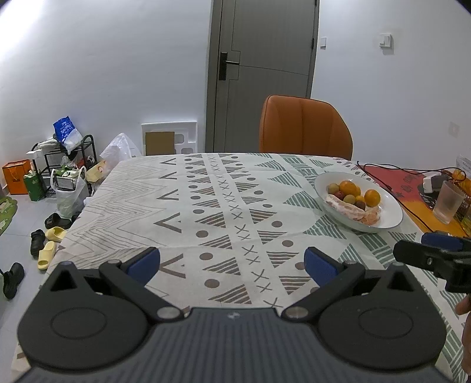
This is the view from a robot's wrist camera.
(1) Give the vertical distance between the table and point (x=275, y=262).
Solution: 0.0cm.
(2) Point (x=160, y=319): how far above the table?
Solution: 16.4cm.
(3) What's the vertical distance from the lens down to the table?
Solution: 22.6cm.
